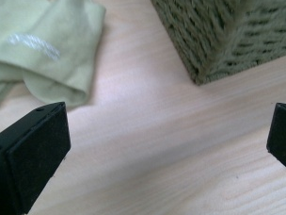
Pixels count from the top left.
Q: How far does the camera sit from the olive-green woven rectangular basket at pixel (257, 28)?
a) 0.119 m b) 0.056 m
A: a
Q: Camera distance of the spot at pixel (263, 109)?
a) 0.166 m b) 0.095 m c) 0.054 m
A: a
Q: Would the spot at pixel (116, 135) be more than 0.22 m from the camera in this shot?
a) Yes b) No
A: b
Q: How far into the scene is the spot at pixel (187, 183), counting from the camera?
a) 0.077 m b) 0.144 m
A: b
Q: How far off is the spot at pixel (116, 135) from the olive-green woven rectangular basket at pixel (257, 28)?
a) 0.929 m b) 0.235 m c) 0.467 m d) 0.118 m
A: d
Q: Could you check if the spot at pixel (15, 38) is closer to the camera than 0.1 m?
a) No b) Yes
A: a
